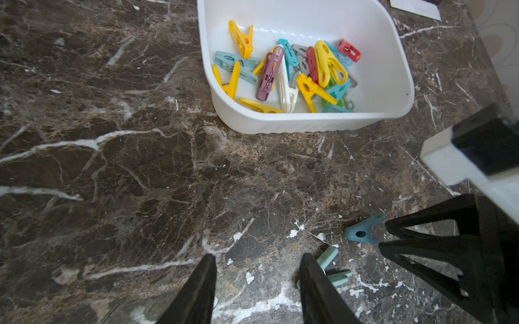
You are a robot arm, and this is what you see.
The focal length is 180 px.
- nearest to gripper (the yellow clothespin at (309, 88) | the storage box at (305, 22)): the yellow clothespin
- the red clothespin at (345, 47) forward offset from the fingertips along the gripper's axis: 0.240 meters
- the red clothespin at (345, 47) vertical offset from gripper line, gripper frame: 0.107 meters up
